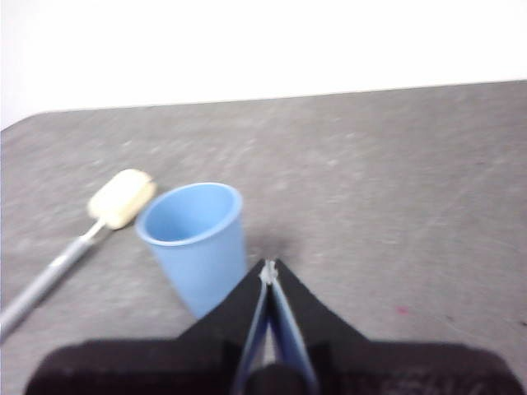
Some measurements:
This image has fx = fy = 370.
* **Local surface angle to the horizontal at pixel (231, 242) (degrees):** 86
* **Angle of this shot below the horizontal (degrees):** 34
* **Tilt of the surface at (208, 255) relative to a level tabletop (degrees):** 85
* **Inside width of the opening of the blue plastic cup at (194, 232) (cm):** 7.6
